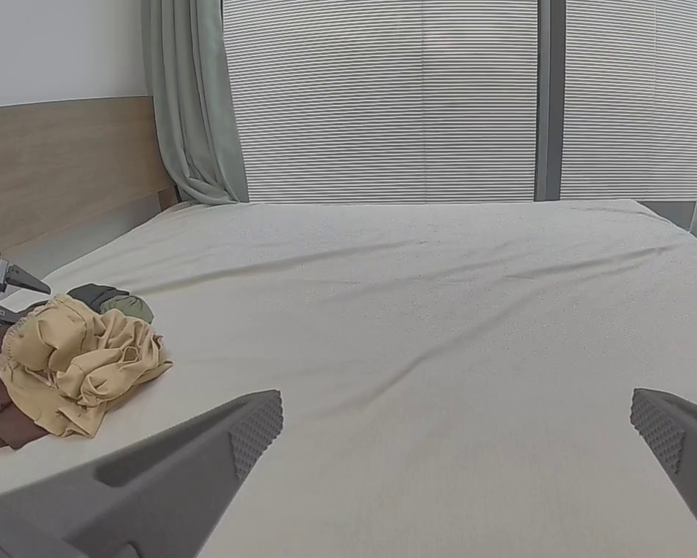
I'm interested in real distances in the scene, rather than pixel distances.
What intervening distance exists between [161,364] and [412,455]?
0.432m

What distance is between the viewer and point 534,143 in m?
1.352

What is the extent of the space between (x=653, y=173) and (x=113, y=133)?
83.83 inches

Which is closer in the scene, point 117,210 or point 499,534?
point 499,534

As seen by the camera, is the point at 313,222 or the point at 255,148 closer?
the point at 313,222

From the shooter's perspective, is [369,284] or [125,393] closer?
[125,393]

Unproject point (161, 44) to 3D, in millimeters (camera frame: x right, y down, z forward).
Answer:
(-816, -885, 1336)

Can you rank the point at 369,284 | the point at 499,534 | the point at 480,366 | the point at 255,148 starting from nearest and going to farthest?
the point at 499,534
the point at 480,366
the point at 369,284
the point at 255,148

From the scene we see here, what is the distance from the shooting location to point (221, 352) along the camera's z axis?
671mm

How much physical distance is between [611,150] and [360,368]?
1.316 m

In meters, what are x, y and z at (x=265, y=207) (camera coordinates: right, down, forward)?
(-0.336, -0.274, 1.530)

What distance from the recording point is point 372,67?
53.86 inches

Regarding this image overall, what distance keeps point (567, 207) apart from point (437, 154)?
1.886ft

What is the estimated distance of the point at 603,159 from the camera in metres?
1.200

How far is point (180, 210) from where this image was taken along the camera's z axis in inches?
60.83

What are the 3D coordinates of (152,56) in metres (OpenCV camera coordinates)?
(-0.846, -0.837, 1.344)

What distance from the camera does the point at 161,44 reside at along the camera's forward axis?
1.331 m

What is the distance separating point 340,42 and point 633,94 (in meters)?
1.212

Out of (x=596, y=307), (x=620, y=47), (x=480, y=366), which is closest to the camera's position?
(x=480, y=366)

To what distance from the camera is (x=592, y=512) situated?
12.07 inches

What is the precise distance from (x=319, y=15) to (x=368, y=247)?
39.65 inches

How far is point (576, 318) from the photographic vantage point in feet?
1.984

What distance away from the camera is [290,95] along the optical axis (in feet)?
4.862
